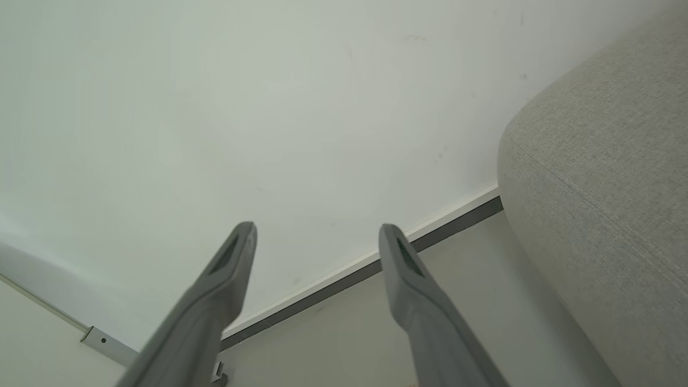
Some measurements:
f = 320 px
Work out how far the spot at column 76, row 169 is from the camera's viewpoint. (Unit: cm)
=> 67.1 cm
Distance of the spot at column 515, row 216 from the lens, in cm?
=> 41.7 cm
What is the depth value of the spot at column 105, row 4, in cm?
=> 51.8 cm
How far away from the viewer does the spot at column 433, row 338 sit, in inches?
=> 2.8 in
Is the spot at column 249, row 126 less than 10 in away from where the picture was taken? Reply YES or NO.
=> NO
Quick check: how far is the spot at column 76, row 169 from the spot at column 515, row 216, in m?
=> 0.879 m
